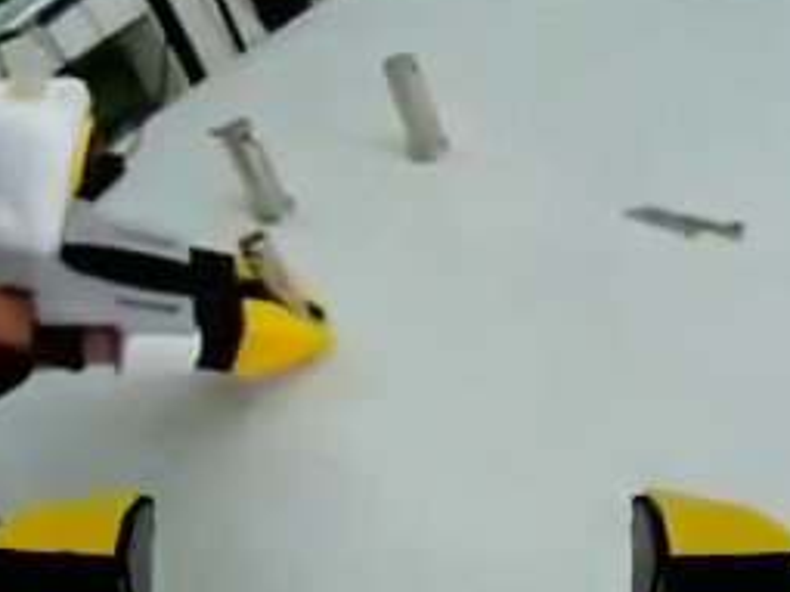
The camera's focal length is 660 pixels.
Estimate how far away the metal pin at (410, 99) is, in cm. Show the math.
Real span: about 6.8 cm
Opposite edges: (393, 55), (433, 160)
Span in pixels = sqrt((433 - 393)^2 + (160 - 55)^2) = 112 px
Depth = focal length * real span / span in pixels = 660 * 6.8 / 112 = 40.1 cm
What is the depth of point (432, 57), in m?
0.533
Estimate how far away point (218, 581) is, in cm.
21.0
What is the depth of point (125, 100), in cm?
257.8
